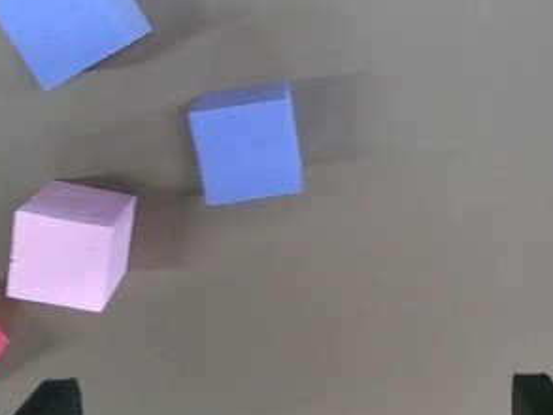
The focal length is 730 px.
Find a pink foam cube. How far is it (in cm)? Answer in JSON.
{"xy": [70, 248], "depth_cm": 45.6}
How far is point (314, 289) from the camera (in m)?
0.54
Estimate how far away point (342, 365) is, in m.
0.55
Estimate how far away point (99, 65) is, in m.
0.49
